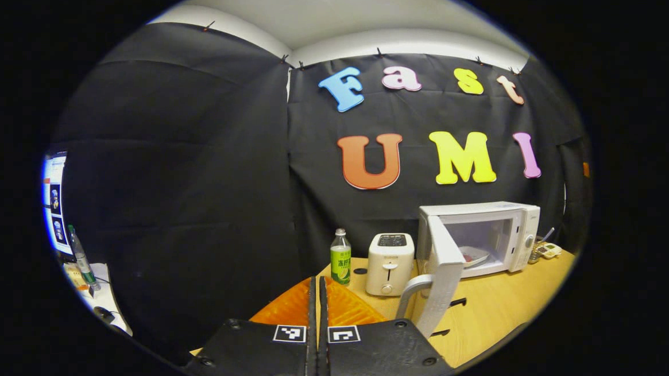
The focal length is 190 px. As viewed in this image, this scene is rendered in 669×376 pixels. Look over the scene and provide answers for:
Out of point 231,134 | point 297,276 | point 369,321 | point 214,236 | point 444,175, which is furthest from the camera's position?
point 297,276

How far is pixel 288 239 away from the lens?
876 mm

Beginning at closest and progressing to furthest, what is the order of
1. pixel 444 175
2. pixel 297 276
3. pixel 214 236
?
1. pixel 214 236
2. pixel 444 175
3. pixel 297 276

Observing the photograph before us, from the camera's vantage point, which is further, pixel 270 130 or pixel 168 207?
pixel 270 130

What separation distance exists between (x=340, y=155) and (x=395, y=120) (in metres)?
0.36

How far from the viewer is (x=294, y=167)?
942 millimetres

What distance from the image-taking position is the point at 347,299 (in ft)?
0.33

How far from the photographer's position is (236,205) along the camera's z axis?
0.67 m

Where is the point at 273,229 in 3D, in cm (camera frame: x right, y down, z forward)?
(-28.5, 22.0, 80.9)

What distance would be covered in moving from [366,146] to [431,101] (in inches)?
19.32

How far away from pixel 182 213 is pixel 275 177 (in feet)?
1.55

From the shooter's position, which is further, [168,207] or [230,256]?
[230,256]

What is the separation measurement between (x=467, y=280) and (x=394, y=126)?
0.82m

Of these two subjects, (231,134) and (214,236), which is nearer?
(214,236)

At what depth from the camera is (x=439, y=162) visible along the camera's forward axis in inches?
30.49

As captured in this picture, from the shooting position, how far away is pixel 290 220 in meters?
0.90

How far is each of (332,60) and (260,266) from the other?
1.45 metres

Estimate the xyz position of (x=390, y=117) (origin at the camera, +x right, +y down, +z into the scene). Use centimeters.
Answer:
(28.9, -41.3, 85.3)

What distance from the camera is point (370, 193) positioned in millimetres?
848

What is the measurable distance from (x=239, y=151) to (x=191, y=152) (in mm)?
217

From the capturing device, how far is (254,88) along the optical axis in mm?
744

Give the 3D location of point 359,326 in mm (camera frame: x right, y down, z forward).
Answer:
(14, 76, 64)

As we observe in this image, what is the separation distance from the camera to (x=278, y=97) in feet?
2.87
